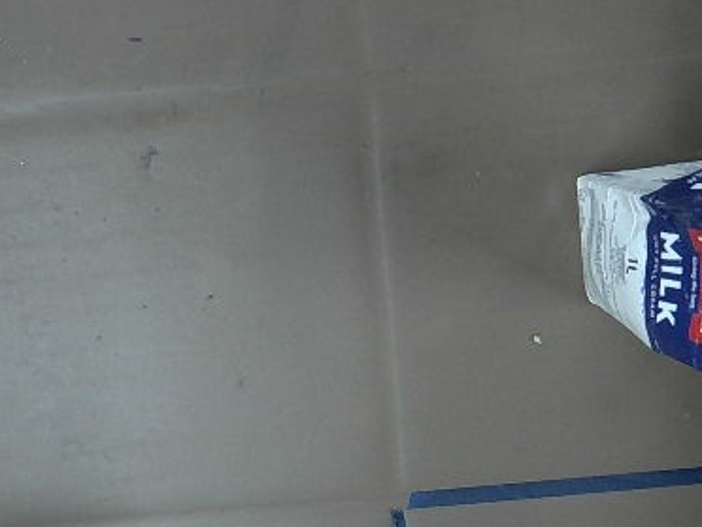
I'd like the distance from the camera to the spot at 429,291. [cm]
about 48.2 centimeters
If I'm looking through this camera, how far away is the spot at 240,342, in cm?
about 48.7 centimeters
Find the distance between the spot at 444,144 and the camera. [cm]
about 47.0 centimeters
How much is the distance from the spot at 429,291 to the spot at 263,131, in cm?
about 12.5 centimeters
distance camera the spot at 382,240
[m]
about 0.478 meters
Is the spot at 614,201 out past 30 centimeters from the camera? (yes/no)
yes
